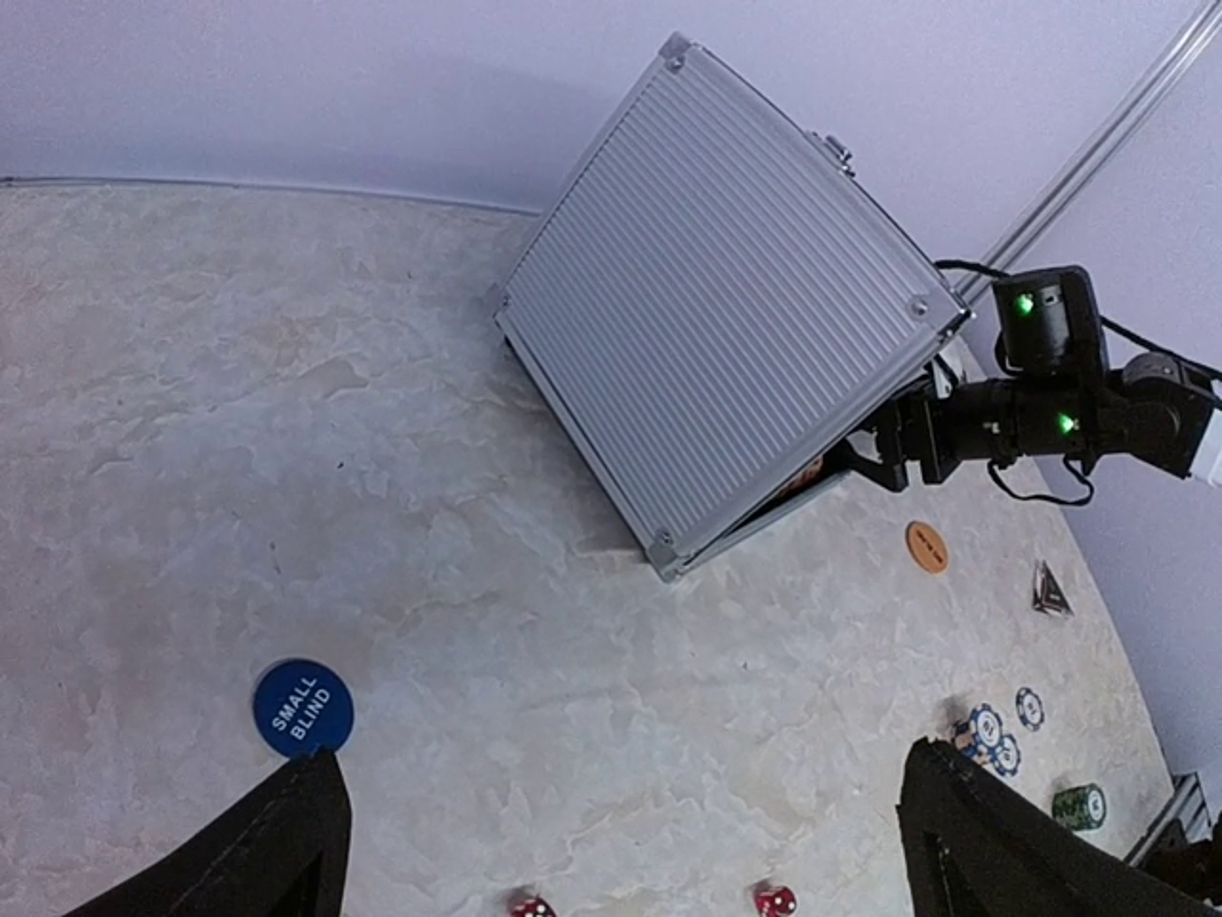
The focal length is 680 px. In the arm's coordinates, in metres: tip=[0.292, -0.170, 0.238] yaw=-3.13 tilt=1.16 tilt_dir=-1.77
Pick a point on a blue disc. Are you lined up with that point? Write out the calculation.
Blue disc: at (302, 702)
Where the gripper would land if lowered vertically: (407, 856)
Offset right in the image ~ -0.057 m
Offset up in the image ~ 0.066 m
Image right, in the arm's axes = (cos(yaw), sin(yaw)) = (cos(-3.13), sin(-3.13)) = (-1.000, -0.012)
Image up, in the arm's axes = (-sin(yaw), cos(yaw)) = (0.012, -1.000)
Move = offset right * image right + offset up * image up = -0.057 * (-1.000, -0.012) + 0.066 * (0.012, -1.000) = (0.058, -0.065) m
New position = tip + move = (0.292, -0.170) + (0.058, -0.065) = (0.350, -0.235) m
Distance to move = sqrt(0.058**2 + (-0.065)**2) = 0.087 m
Lined up (within 0.02 m)? 0.087 >= 0.02, so no
